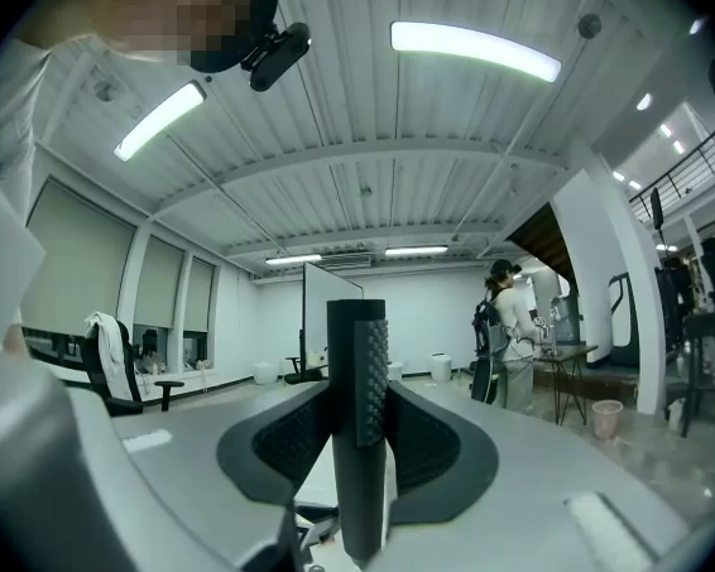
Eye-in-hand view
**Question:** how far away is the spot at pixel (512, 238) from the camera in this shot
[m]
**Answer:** It's roughly 3.06 metres from the lens.

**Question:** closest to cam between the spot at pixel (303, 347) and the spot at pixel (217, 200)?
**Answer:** The spot at pixel (303, 347) is the nearer one.

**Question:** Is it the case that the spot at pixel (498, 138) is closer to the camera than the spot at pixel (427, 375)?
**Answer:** Yes

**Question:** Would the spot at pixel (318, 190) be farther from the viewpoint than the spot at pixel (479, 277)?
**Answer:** No

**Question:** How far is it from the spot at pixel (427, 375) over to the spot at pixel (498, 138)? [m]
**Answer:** They're about 4.32 metres apart.

